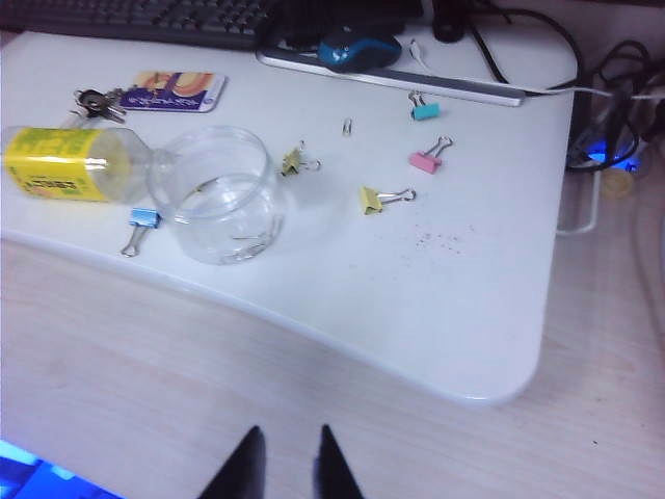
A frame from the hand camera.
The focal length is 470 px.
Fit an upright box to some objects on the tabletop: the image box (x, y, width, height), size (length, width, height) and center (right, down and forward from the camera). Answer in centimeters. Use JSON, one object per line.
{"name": "clear plastic jar", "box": [148, 127, 135, 137], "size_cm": [10.0, 9.9, 5.9], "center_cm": [-9.9, -4.6, 40.6]}

